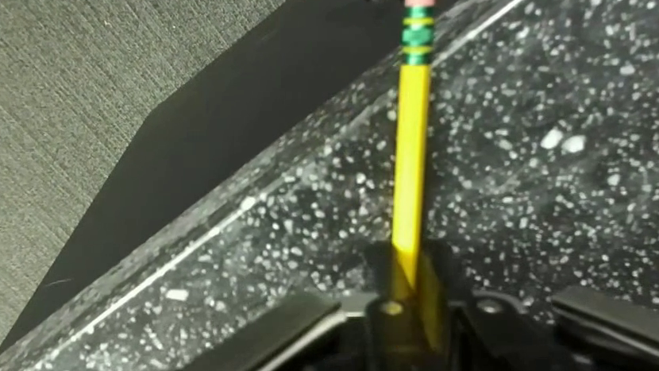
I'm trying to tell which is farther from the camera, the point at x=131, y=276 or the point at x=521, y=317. point at x=131, y=276
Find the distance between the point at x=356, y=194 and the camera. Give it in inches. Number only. 6.3
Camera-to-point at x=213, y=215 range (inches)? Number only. 6.4
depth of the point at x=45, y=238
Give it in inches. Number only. 40.4
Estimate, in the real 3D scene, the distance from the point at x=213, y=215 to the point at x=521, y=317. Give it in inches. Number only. 3.3
